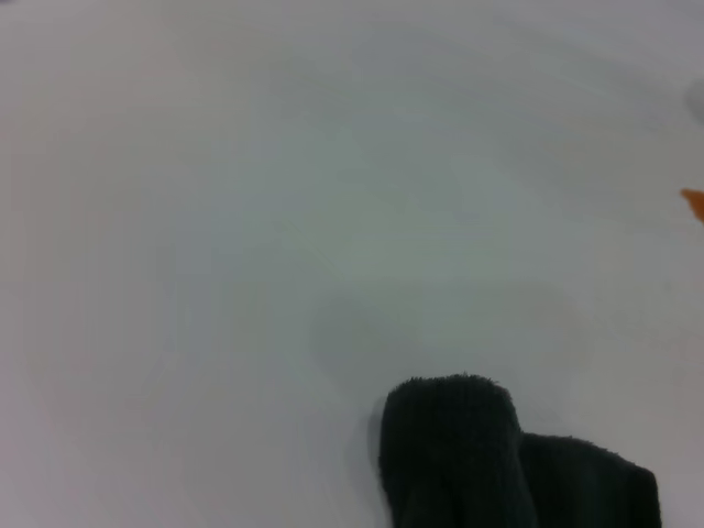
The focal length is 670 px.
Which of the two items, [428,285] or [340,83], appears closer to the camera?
[428,285]

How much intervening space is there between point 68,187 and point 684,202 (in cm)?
27.1

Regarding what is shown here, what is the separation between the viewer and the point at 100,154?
0.882 ft

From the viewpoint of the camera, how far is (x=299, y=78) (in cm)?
32.7

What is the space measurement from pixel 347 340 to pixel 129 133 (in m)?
0.130

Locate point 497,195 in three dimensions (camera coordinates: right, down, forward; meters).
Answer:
(0.068, -0.032, 0.298)

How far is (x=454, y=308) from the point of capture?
0.822 feet

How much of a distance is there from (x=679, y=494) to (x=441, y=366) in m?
0.085

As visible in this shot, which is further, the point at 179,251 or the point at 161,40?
the point at 161,40

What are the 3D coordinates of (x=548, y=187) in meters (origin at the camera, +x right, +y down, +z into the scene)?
(0.093, -0.036, 0.307)

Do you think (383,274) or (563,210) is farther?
(563,210)

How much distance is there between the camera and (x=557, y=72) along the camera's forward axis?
373mm

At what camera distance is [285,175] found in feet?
0.921

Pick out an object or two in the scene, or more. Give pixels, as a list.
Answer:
- rag (484, 457)

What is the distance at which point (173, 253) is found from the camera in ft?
0.798

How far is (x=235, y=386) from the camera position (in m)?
0.213

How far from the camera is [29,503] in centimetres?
18.0
